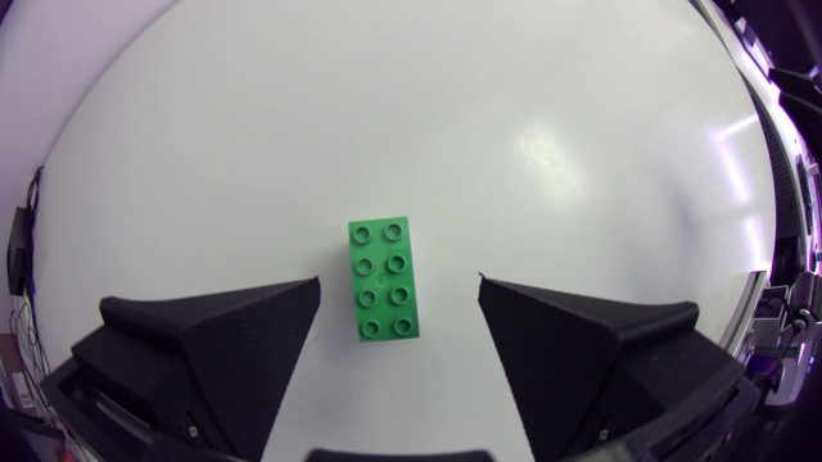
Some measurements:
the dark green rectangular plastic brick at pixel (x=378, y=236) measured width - 0.030 metres
